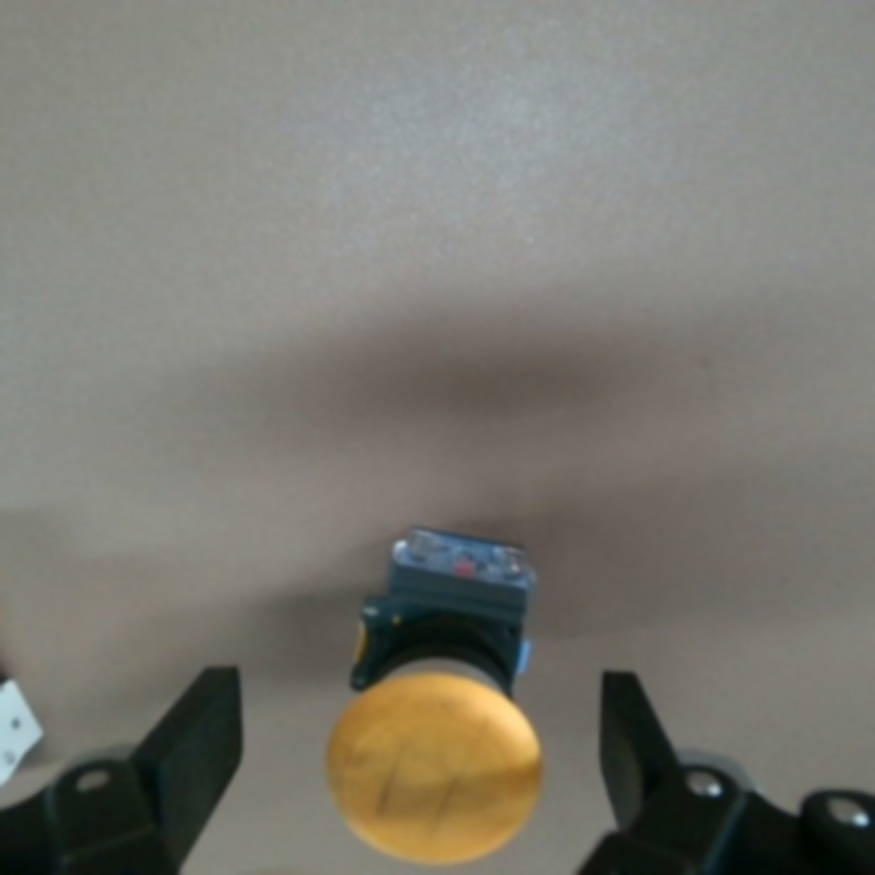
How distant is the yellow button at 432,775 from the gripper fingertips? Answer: Approximately 4.3 cm.
